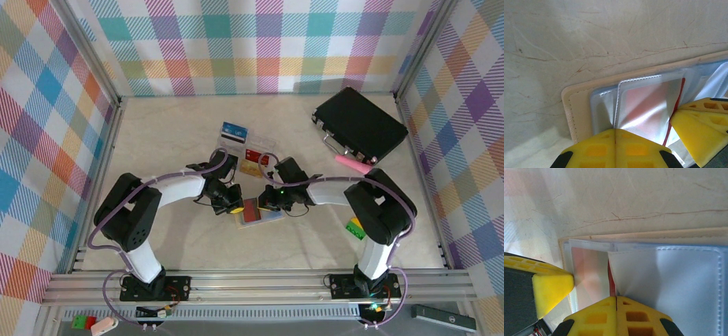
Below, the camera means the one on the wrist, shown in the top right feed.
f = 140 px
**Question:** Quick one: fingertip distance to the red credit card at (644, 101)?
**Answer:** Something like 3.1 centimeters.

**Question:** Which horizontal and vertical shift centers the end effector on the cream stitched cover at (576, 112)?
**Answer:** Shift 2.3 centimeters left and 2.4 centimeters up.

